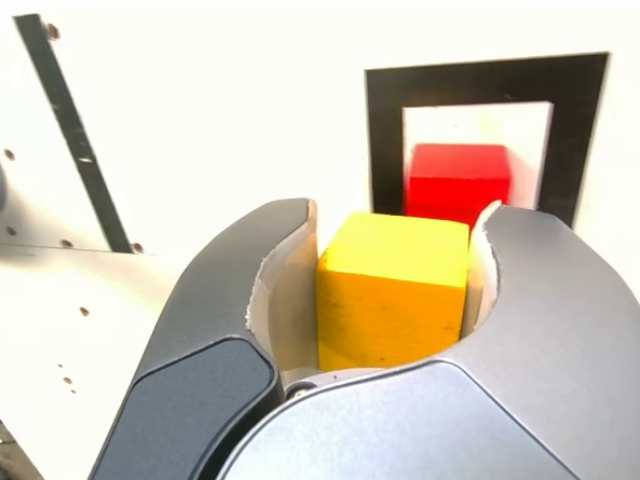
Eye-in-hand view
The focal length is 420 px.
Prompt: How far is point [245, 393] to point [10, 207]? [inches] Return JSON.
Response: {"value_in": 12.9}

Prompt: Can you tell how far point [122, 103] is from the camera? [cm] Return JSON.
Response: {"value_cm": 23.5}

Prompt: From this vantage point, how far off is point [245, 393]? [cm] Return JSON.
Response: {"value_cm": 6.5}

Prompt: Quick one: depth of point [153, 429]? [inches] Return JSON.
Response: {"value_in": 2.4}

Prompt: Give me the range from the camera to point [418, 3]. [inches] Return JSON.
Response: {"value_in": 6.8}

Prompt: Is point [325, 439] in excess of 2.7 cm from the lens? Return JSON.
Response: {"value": true}

